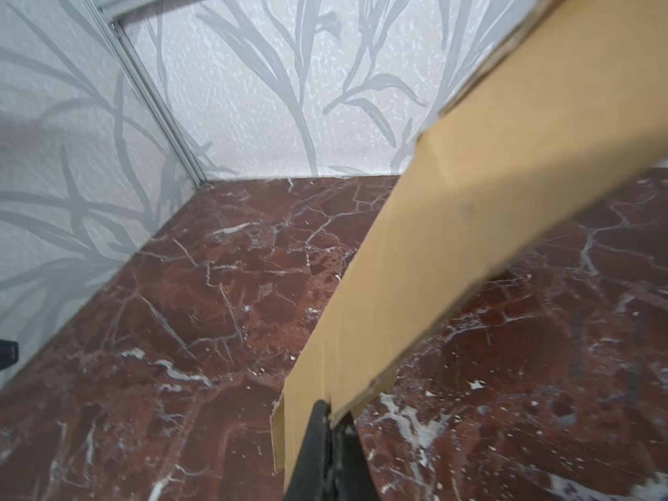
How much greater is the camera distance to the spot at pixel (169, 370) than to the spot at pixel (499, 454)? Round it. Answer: 0.14m.
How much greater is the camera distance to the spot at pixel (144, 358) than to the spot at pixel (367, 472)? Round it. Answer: 0.36m.
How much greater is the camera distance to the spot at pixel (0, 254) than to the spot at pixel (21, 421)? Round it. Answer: 0.10m.
